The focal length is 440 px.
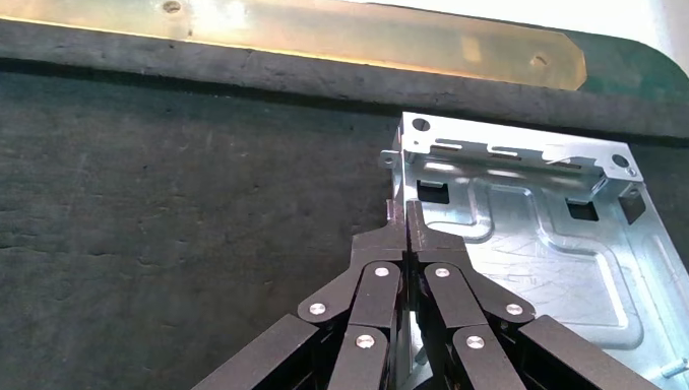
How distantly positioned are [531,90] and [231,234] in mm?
161

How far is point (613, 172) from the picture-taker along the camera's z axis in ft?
0.581

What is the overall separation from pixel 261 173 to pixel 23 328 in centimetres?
10.2

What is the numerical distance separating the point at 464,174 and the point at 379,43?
0.087 m

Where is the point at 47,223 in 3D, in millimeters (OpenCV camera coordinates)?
(-115, 11, 178)

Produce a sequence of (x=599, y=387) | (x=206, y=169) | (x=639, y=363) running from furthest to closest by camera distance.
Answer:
(x=206, y=169) → (x=639, y=363) → (x=599, y=387)

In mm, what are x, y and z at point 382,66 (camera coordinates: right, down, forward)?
(19, -62, 216)

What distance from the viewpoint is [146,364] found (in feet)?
0.529

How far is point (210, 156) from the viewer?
0.634ft

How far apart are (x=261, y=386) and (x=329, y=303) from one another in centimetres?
2.7

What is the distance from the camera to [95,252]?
175 millimetres

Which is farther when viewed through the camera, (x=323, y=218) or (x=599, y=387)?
(x=323, y=218)

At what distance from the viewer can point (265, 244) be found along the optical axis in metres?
0.181

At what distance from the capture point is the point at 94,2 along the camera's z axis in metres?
0.221

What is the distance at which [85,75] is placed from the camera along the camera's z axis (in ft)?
0.666

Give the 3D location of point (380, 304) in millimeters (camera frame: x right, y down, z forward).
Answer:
(8, 25, 101)

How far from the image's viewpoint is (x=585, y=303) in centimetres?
16.5

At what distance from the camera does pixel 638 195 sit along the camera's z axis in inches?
7.08

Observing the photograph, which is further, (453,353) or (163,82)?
(163,82)

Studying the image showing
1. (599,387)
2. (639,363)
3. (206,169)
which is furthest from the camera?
(206,169)

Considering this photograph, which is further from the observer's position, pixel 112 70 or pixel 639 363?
pixel 112 70

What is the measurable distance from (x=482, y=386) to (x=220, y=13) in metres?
0.212

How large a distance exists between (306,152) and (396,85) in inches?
2.17
